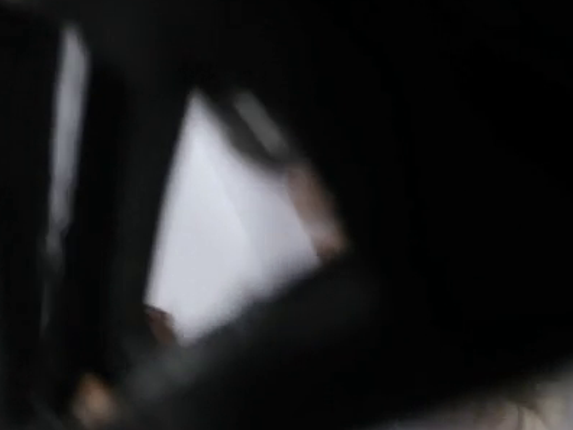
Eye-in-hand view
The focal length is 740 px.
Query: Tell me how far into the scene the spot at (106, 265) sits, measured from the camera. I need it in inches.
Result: ~3.5 in
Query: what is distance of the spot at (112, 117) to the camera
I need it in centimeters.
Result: ~8.2 cm
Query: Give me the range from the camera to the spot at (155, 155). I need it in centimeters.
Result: ~8.8 cm
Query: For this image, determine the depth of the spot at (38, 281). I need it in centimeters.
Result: ~7.1 cm
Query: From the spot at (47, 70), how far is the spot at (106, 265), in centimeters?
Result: ~3.2 cm
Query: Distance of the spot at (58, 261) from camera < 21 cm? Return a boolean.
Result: true
